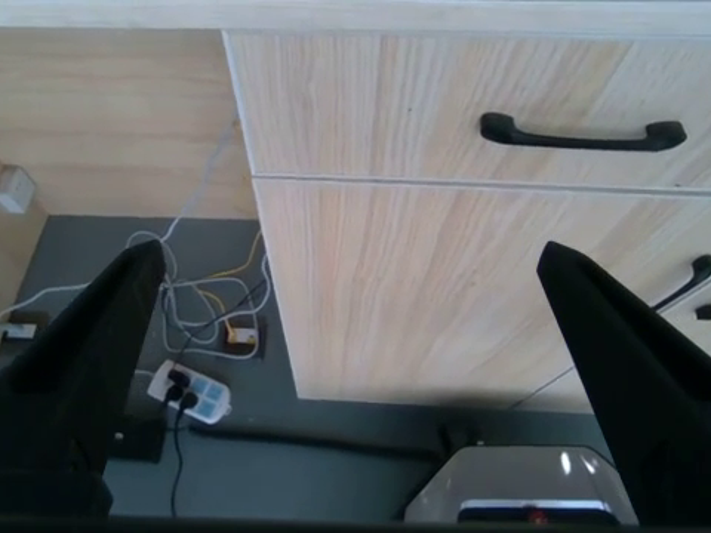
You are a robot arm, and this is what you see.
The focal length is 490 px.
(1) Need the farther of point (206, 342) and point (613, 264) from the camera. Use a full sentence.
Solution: Comparing how far point (206, 342) and point (613, 264) are from the camera, the farther is point (206, 342).
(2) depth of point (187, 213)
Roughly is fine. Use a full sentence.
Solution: Along the camera's viewing axis, point (187, 213) is 1.19m out.
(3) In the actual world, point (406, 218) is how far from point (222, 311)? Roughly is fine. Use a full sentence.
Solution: In the real scene, point (406, 218) and point (222, 311) are separated by 0.76m, point to point.
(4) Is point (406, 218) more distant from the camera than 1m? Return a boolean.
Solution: False
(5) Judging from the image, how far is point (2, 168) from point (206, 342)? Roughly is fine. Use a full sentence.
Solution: Measured in 3D, the distance from point (2, 168) to point (206, 342) is 0.59m.
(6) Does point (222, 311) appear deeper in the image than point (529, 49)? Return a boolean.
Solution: True
